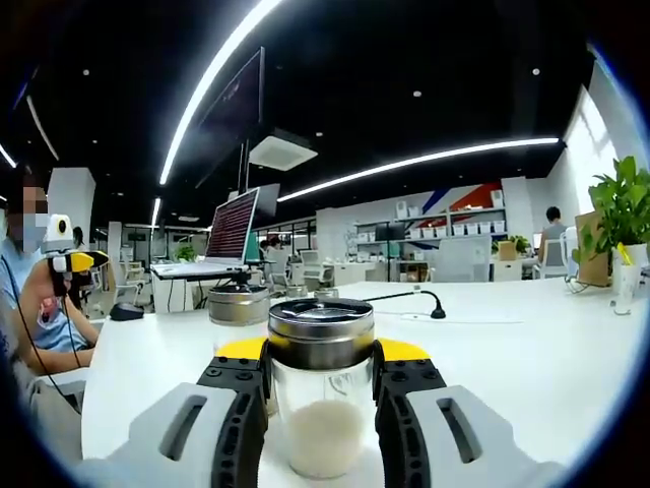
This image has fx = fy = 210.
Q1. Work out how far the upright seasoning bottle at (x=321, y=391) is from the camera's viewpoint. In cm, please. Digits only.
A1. 8.5

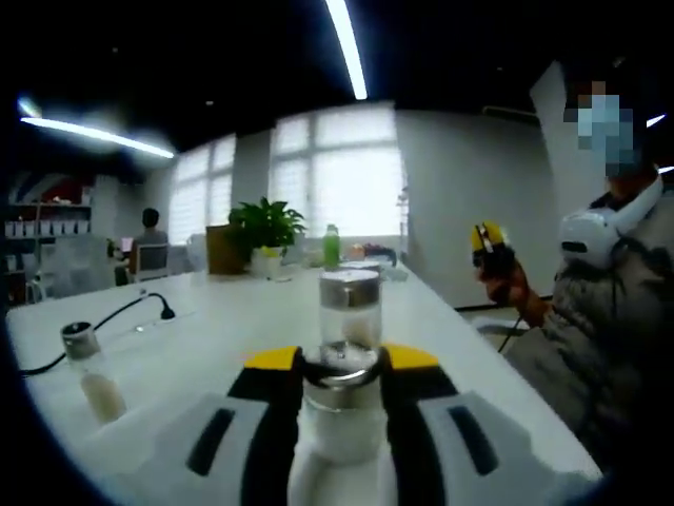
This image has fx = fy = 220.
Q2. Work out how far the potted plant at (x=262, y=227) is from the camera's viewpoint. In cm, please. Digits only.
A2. 96.5

